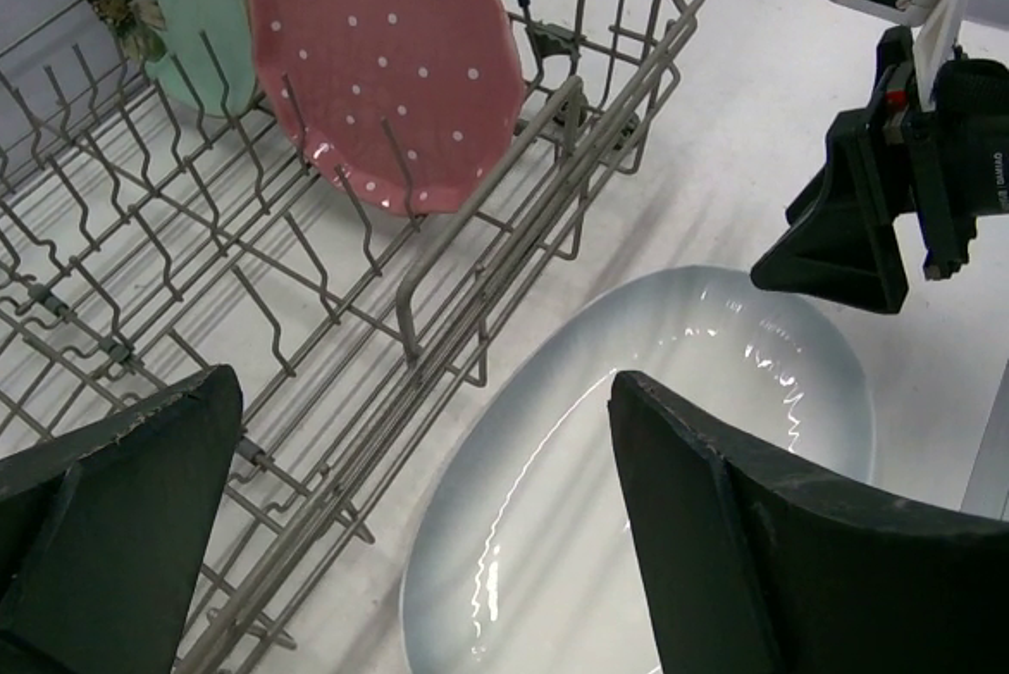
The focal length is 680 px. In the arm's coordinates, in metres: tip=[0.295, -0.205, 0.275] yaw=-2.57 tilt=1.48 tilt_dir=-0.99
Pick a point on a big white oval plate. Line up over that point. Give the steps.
Big white oval plate: pixel (575, 492)
Going straight down, the gripper lands at: (472, 607)
Gap right in the picture ≈ 0.061 m
Gap up in the picture ≈ 0.062 m
Picture right, in the arm's axes = (cos(yaw), sin(yaw)) = (cos(-2.57), sin(-2.57)) = (-0.841, -0.541)
Picture up, in the arm's axes = (-sin(yaw), cos(yaw)) = (0.541, -0.841)
Move = gap right * picture right + gap up * picture up = 0.061 * (-0.841, -0.541) + 0.062 * (0.541, -0.841) = (-0.018, -0.085) m
Goal = tip + move = (0.295, -0.205) + (-0.018, -0.085) = (0.277, -0.290) m
Length of the move = sqrt((-0.018)^2 + (-0.085)^2) = 0.087 m
Lined up before moving (within 0.02 m)? 0.087 >= 0.02, so no
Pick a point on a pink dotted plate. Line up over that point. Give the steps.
Pink dotted plate: pixel (381, 52)
Going straight down, the gripper lands at: (472, 607)
Gap right in the picture ≈ -0.046 m
Gap up in the picture ≈ 0.293 m
Picture right, in the arm's axes = (cos(yaw), sin(yaw)) = (cos(-2.57), sin(-2.57)) = (-0.841, -0.541)
Picture up, in the arm's axes = (-sin(yaw), cos(yaw)) = (0.541, -0.841)
Move = gap right * picture right + gap up * picture up = -0.046 * (-0.841, -0.541) + 0.293 * (0.541, -0.841) = (0.197, -0.222) m
Goal = tip + move = (0.295, -0.205) + (0.197, -0.222) = (0.492, -0.427) m
Length of the move = sqrt(0.197^2 + (-0.222)^2) = 0.297 m
Lined up before moving (within 0.02 m)? 0.297 >= 0.02, so no
